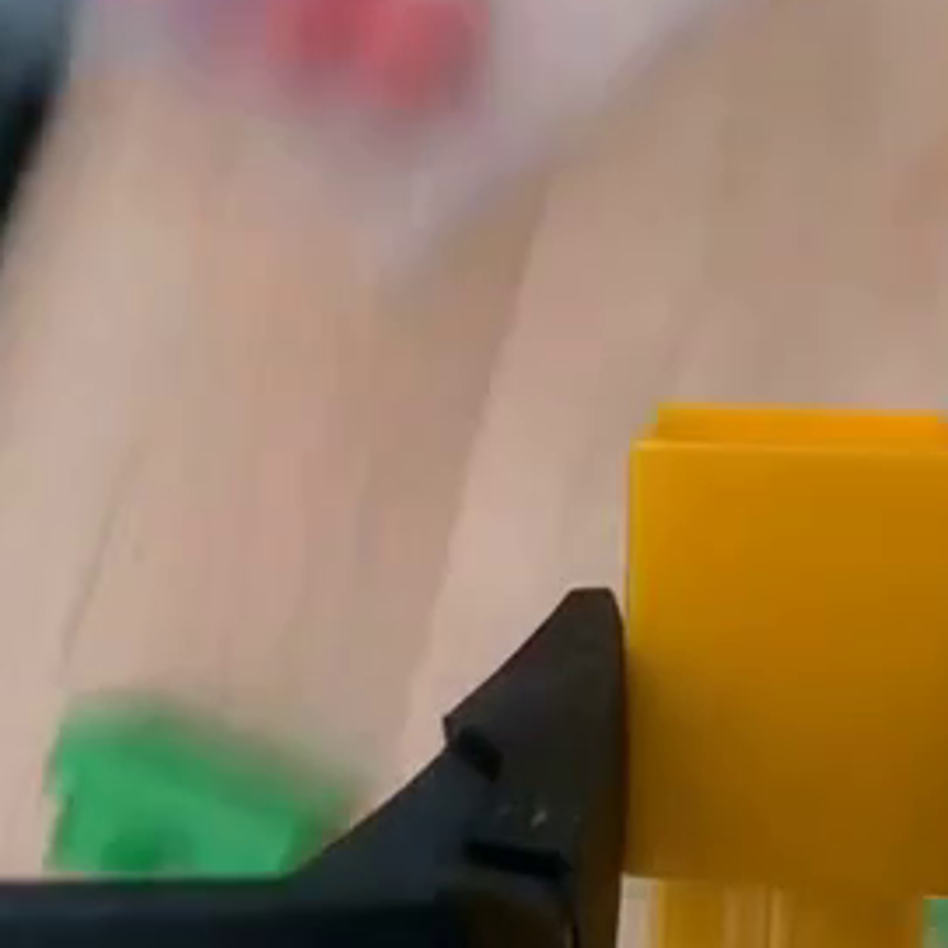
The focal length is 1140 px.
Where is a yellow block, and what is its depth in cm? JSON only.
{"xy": [823, 557], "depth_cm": 8.8}
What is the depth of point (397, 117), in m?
0.328
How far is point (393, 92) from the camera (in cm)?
33.5
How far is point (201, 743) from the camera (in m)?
0.286
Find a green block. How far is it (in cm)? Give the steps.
Pixel: (187, 802)
Endpoints: (54, 788), (348, 788)
Size in pixels = 348 - 54 = 294 px
Actual size ≈ 6.6 cm
Distance = focal length · actual size / size in pixels = 1140 · 6.6 / 294 = 25.6 cm
